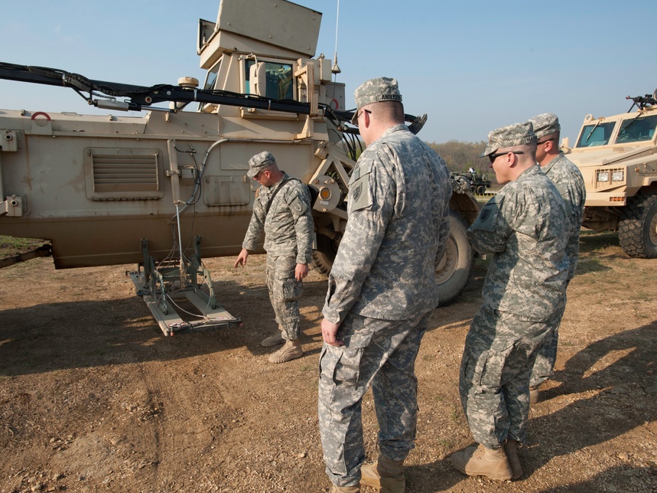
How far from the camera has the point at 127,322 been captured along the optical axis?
534cm

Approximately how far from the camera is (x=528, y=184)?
244 centimetres

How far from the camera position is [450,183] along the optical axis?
230cm

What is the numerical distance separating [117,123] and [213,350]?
2.23 metres

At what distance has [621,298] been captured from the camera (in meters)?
5.74

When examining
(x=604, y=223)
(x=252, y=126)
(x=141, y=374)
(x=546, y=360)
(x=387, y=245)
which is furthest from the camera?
(x=604, y=223)

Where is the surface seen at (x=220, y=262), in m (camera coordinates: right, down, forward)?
(-1.88, 0.29, 8.67)

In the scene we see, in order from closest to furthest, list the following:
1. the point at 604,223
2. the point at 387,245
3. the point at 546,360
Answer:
the point at 387,245
the point at 546,360
the point at 604,223

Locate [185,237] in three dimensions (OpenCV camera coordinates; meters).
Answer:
(-1.41, -0.09, 4.88)

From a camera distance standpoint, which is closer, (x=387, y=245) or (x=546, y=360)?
(x=387, y=245)

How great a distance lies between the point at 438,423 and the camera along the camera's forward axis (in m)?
3.14

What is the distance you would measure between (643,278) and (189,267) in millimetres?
5828

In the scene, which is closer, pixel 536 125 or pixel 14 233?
pixel 536 125

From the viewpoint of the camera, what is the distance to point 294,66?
5493mm

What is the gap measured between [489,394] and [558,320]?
525mm

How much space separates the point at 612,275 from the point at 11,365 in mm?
7057

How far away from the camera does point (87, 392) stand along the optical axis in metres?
3.62

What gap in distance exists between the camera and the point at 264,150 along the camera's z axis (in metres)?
5.06

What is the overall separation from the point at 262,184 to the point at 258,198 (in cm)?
14

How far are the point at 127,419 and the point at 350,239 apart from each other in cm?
219

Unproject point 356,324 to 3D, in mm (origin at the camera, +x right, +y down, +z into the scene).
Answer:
(118, 334, 2157)

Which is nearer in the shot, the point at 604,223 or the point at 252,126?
the point at 252,126

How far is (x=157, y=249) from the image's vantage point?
4.91 metres
